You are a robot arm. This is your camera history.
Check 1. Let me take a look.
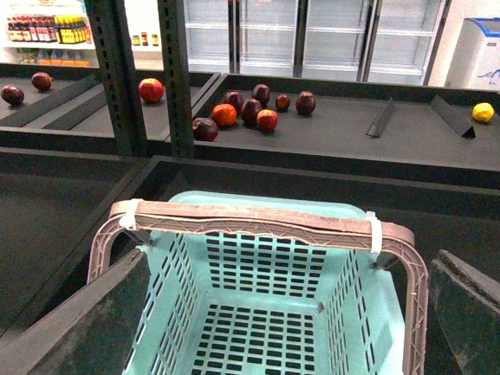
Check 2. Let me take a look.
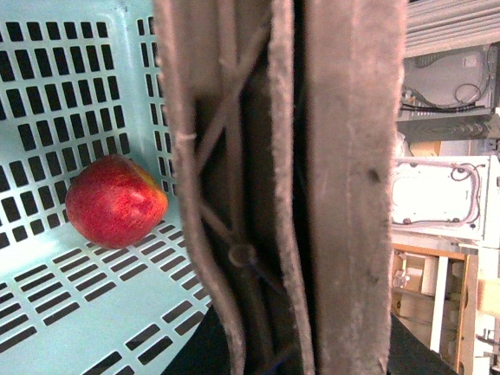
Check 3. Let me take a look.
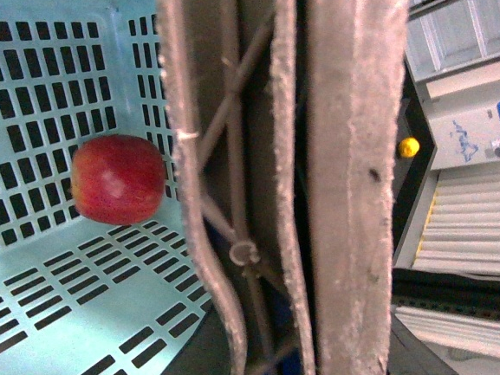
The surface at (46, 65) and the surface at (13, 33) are 2 cm apart.
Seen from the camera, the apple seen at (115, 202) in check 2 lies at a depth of 26 cm.
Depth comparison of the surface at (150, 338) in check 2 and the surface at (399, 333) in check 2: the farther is the surface at (150, 338) in check 2.
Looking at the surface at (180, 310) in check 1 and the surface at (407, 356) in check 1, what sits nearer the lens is the surface at (407, 356) in check 1.
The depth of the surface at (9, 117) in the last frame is 15 cm.
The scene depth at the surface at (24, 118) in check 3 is 15 cm.
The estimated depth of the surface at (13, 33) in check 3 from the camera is 15 cm.
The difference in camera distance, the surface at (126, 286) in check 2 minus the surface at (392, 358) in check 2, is 21 cm.
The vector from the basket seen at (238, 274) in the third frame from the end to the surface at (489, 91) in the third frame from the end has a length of 146 cm.
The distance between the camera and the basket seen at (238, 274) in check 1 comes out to 57 cm.
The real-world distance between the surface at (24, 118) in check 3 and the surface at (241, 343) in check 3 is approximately 15 cm.
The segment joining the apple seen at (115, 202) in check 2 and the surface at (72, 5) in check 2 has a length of 16 cm.
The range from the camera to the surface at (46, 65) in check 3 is 16 cm.
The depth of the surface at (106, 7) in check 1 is 73 cm.
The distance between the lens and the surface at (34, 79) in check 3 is 16 cm.
